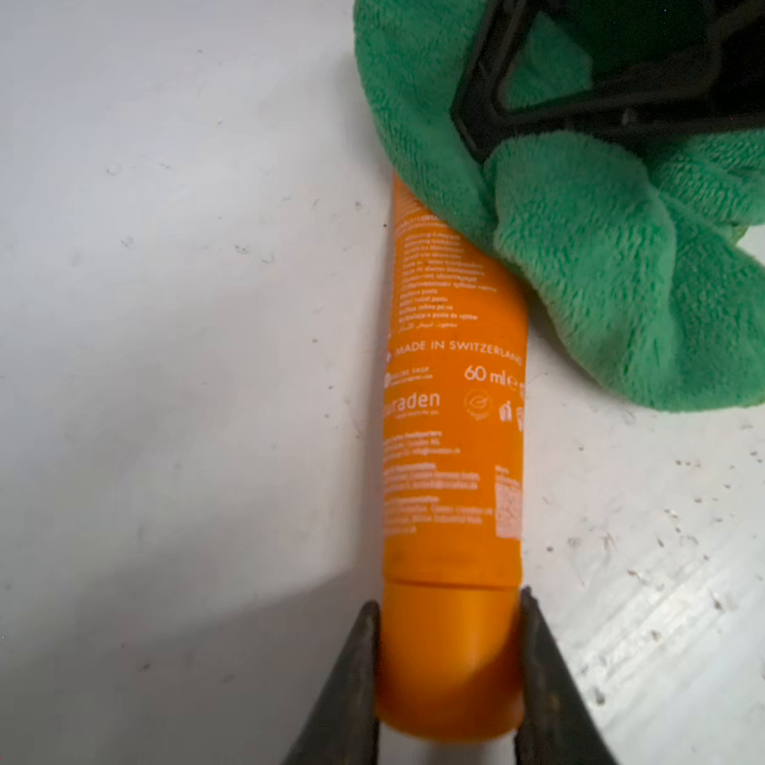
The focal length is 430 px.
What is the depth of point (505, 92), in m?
0.102
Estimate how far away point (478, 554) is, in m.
0.085
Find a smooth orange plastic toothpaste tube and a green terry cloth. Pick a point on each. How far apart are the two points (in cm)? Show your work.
Smooth orange plastic toothpaste tube: pixel (456, 349), depth: about 9.6 cm
Green terry cloth: pixel (618, 229), depth: about 9.2 cm
Offset in the image plane: about 4.2 cm
Depth offset = 9.6 - 9.2 = 0.4 cm
Straight-line distance = sqrt(offset in the image plane^2 + depth offset^2) = sqrt(4.2^2 + 0.4^2) = 4.2 cm
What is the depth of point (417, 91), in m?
0.110
